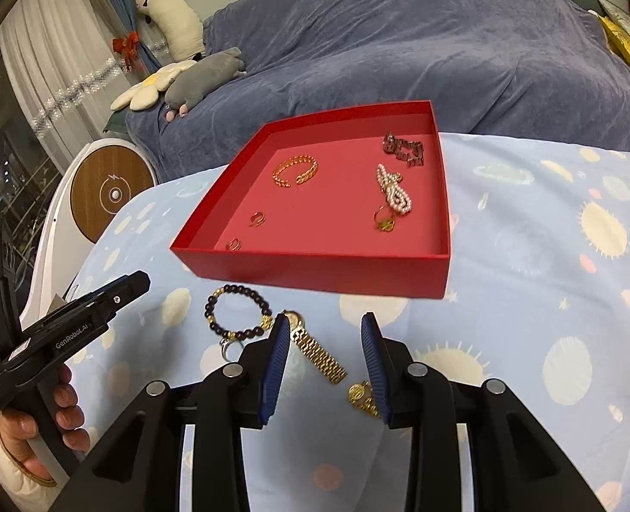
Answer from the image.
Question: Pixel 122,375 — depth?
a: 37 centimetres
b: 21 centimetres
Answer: b

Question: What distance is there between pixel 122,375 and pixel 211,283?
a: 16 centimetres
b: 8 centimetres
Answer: a

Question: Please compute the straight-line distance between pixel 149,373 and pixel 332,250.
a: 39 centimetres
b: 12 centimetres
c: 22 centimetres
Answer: c

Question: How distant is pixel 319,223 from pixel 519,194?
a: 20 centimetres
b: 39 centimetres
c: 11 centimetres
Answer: a

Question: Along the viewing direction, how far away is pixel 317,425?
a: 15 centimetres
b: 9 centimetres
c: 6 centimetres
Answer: a

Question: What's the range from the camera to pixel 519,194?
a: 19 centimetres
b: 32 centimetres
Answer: a

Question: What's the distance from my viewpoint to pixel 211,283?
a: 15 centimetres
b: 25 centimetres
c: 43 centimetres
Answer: b

